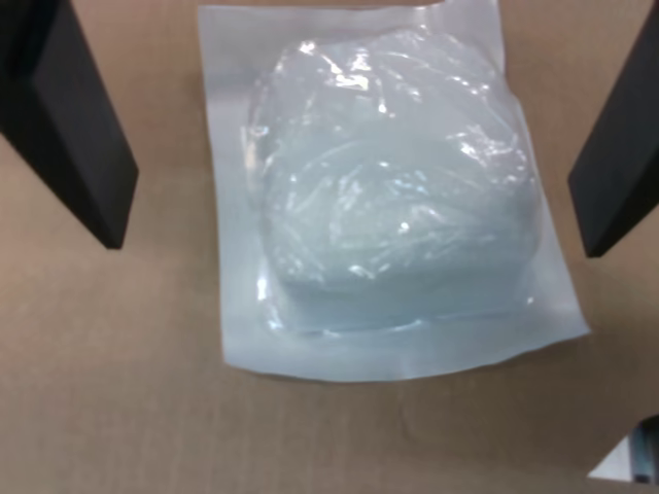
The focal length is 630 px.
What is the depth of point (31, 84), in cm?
8.2
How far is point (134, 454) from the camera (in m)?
0.125
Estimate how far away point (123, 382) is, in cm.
13.0
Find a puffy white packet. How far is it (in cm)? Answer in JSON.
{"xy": [389, 251], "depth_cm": 11.1}
